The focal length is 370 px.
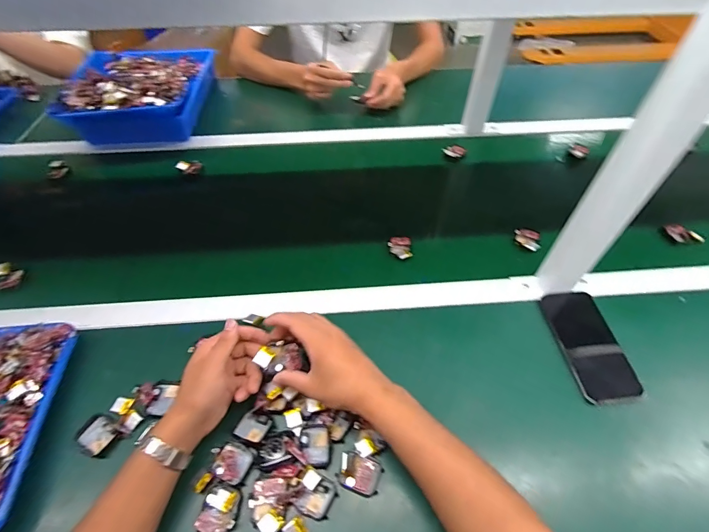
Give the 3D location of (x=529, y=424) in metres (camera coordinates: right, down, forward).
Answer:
(0.262, 0.237, 0.557)

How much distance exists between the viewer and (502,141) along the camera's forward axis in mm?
795

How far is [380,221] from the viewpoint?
3.470 feet

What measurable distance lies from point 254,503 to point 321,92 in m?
0.761

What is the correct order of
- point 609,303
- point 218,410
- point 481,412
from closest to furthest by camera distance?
point 218,410 < point 609,303 < point 481,412

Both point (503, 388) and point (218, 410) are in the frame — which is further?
point (503, 388)

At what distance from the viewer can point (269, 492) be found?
398mm

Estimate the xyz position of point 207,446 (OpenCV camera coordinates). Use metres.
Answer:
(-0.163, 0.200, 0.416)

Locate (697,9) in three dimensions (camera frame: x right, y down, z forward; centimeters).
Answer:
(27.7, -20.7, 29.7)

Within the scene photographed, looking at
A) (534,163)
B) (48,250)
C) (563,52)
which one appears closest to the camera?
(534,163)

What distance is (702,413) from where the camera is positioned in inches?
18.02

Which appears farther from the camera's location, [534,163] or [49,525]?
[534,163]

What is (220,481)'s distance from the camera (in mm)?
403

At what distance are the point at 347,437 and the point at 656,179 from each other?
43.8 centimetres

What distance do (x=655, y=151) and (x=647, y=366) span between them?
297 millimetres

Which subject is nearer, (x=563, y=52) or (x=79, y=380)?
(x=79, y=380)

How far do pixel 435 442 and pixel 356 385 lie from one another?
3.68 inches

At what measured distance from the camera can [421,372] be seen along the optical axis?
62.0cm

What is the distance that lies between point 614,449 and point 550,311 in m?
0.193

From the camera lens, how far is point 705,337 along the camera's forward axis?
0.514 m

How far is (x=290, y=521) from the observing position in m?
0.382

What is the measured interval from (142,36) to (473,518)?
8.083 feet

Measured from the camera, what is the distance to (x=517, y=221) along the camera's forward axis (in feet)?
2.728
